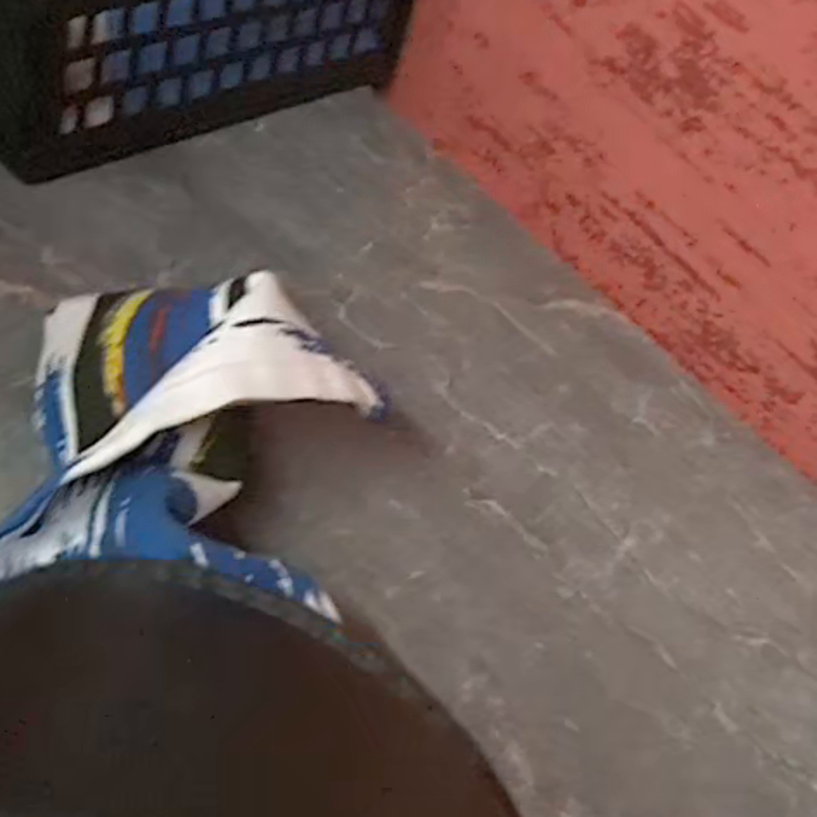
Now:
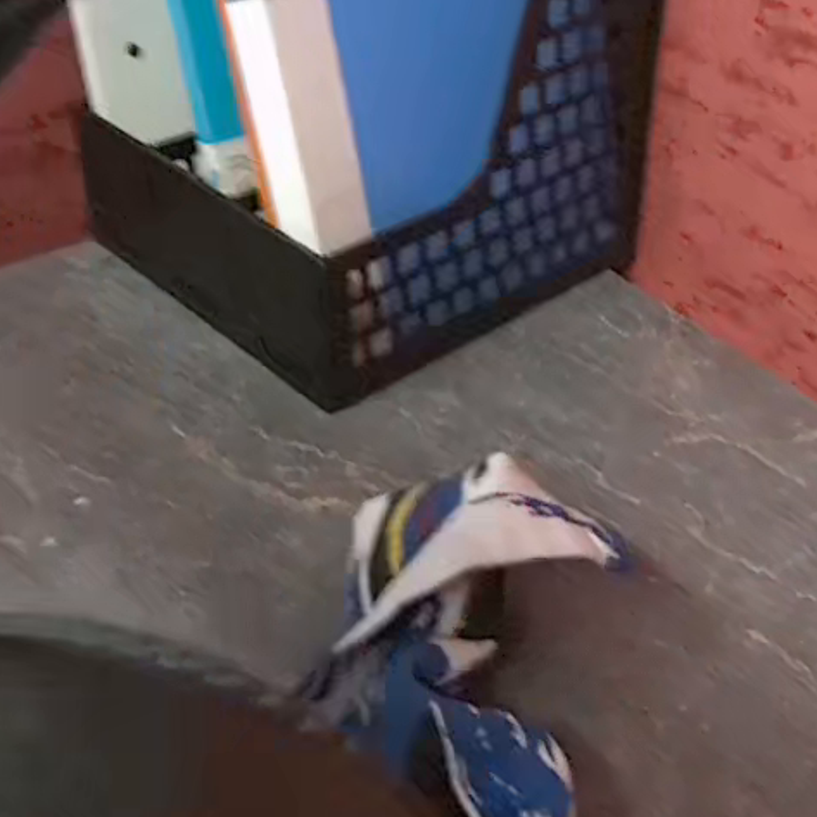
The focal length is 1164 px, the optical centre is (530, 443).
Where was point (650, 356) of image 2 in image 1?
[403, 190]
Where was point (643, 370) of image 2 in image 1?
[394, 204]
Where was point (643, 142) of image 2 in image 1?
out of view
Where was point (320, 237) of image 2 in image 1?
out of view
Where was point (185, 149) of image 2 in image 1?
out of view
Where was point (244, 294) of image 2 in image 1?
out of view
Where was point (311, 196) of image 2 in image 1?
out of view
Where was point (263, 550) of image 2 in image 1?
out of view
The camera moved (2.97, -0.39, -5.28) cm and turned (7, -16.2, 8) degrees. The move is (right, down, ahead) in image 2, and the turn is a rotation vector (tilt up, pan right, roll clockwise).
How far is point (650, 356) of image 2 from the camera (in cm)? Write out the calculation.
Match in image 1: (403, 190)
Lens distortion: small, but non-square pixels can throw off triangulation
Estimated depth ≈ 70.9 cm
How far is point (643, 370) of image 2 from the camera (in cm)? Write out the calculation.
Match in image 1: (394, 204)
Lens distortion: small, but non-square pixels can throw off triangulation
Estimated depth ≈ 69.5 cm
